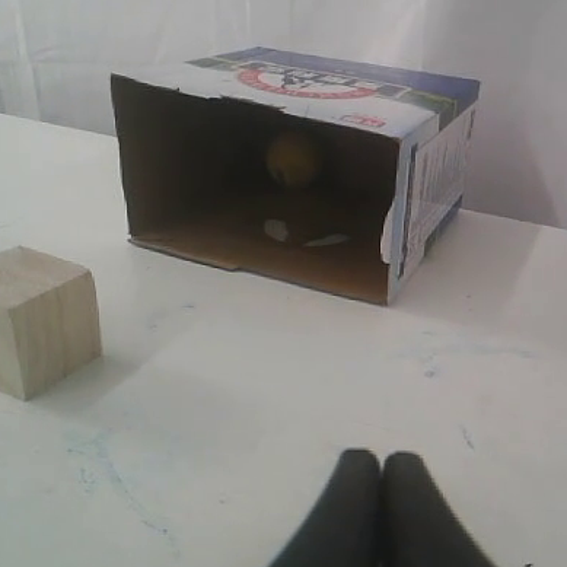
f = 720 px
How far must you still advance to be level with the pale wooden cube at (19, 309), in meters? ~0.277 meters
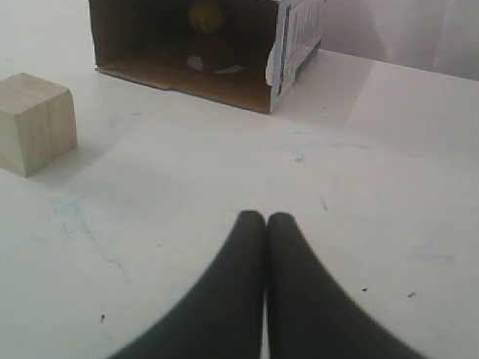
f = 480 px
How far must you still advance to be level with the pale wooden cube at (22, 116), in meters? ~0.279 meters
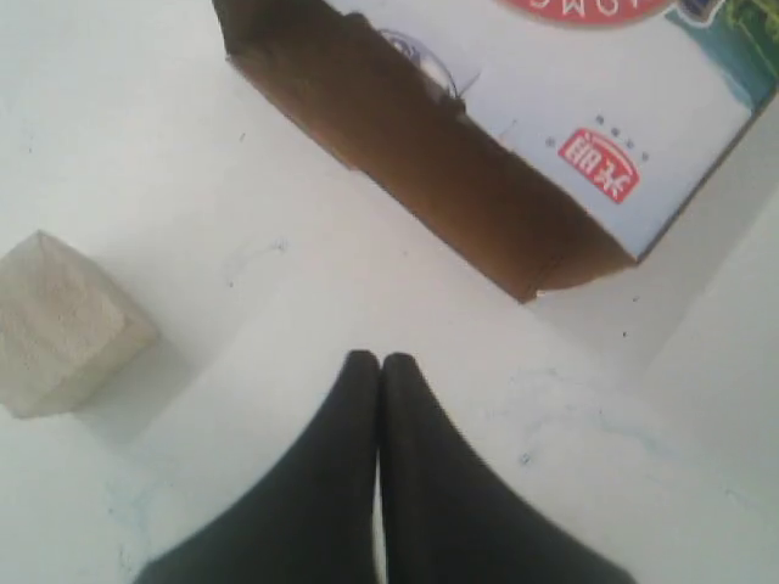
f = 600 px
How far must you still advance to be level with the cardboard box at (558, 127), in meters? ~0.127 meters
